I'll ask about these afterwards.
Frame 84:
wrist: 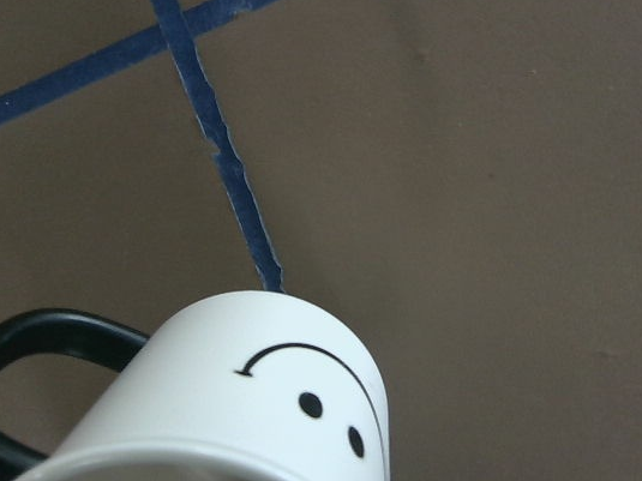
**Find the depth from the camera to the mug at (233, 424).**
From where the picture was taken, the mug at (233, 424) is about 0.100 m away.

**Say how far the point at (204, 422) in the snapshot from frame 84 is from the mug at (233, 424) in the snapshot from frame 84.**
A straight line from the point at (204, 422) in the snapshot from frame 84 to the mug at (233, 424) in the snapshot from frame 84 would be 0.005 m long.

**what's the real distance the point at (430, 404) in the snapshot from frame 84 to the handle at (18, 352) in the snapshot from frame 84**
The distance of the point at (430, 404) in the snapshot from frame 84 from the handle at (18, 352) in the snapshot from frame 84 is about 0.144 m.

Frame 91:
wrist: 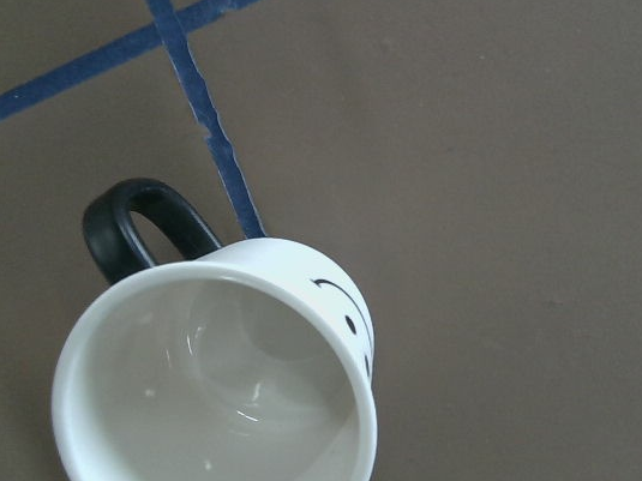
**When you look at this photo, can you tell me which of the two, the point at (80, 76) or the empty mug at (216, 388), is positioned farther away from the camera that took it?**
Between the point at (80, 76) and the empty mug at (216, 388), the more distant from the lens is the point at (80, 76).

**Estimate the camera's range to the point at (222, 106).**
The distance between the lens and the point at (222, 106) is 0.260 m.

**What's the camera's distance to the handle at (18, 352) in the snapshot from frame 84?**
In camera coordinates, the handle at (18, 352) in the snapshot from frame 84 has a depth of 0.148 m.

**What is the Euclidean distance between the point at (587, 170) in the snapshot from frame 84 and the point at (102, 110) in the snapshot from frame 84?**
Between the point at (587, 170) in the snapshot from frame 84 and the point at (102, 110) in the snapshot from frame 84, the distance is 0.181 m.

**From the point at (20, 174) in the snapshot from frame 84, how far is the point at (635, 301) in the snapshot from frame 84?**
distance from the point at (20, 174) in the snapshot from frame 84 to the point at (635, 301) in the snapshot from frame 84 is roughly 0.242 m

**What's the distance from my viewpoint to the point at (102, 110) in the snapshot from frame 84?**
The distance between the lens and the point at (102, 110) in the snapshot from frame 84 is 0.218 m.

